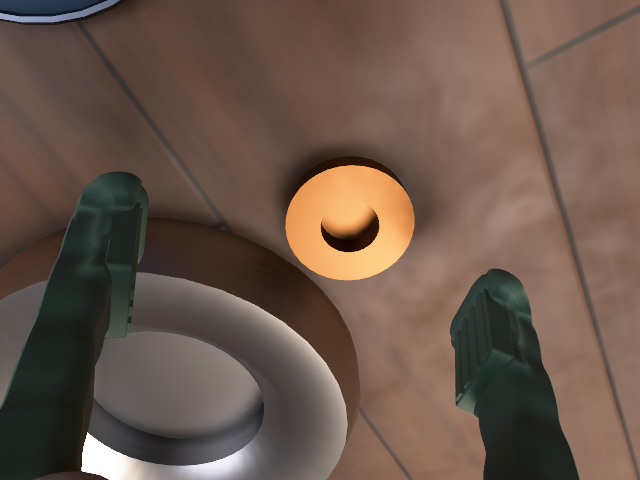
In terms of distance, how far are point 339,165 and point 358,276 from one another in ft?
0.153

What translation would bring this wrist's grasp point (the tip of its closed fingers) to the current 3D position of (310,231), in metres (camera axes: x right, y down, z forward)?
(-0.001, -0.010, 0.024)

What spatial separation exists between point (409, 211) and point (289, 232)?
0.148 ft

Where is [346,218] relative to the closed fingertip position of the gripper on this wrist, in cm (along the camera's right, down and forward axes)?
(1.3, -1.5, 3.3)

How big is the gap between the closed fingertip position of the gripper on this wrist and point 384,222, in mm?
37

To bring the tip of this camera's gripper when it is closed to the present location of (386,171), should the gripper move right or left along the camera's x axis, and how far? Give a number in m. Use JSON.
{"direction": "right", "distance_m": 0.026}

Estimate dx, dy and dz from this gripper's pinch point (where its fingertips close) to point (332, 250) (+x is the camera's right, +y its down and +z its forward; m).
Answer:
(0.007, -0.003, 0.028)

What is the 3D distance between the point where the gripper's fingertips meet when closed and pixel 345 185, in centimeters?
3.2

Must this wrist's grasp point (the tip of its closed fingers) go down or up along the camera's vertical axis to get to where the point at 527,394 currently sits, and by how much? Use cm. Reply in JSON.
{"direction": "down", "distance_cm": 2.8}

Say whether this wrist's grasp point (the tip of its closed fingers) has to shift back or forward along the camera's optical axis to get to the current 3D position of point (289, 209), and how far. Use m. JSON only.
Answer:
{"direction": "forward", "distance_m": 0.020}

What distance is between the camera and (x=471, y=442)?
0.237 meters

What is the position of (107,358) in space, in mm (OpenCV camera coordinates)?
(-101, 56, 203)

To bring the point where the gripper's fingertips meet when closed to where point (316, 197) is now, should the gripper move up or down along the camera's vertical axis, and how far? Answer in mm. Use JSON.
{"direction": "up", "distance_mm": 22}

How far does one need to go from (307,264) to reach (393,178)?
0.047 meters

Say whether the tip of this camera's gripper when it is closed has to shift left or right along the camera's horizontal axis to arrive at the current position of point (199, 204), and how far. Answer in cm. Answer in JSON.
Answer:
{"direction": "left", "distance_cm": 4.4}

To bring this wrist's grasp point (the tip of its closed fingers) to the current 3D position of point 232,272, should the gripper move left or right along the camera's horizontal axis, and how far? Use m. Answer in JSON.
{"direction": "left", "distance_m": 0.030}

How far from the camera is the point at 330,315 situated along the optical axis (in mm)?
178

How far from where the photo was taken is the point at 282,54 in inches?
5.48

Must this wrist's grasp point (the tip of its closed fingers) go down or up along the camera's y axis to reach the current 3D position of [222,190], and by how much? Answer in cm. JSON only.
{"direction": "up", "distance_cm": 2.5}

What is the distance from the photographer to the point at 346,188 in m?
0.152
